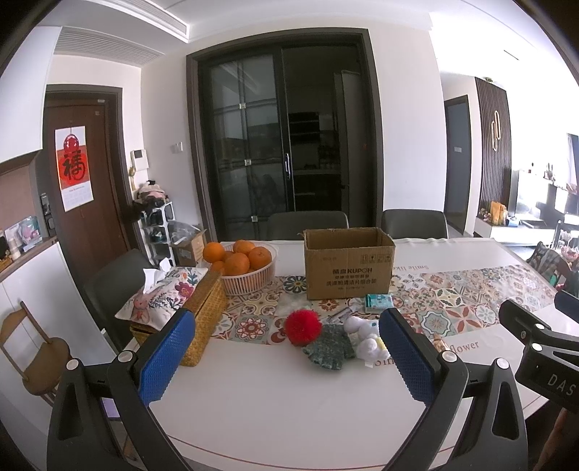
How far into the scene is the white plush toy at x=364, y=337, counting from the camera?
The camera is 388 mm from the white plush toy at x=364, y=337.
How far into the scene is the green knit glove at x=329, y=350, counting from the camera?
The camera is 390 mm from the green knit glove at x=329, y=350.
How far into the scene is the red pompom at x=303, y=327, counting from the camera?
The camera is 418 mm from the red pompom at x=303, y=327.
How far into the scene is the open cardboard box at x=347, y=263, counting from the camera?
The camera is 531 mm from the open cardboard box at x=347, y=263.
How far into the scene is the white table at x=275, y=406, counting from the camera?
The camera is 313 mm from the white table at x=275, y=406.
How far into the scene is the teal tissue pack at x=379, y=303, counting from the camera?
The camera is 505 mm from the teal tissue pack at x=379, y=303.
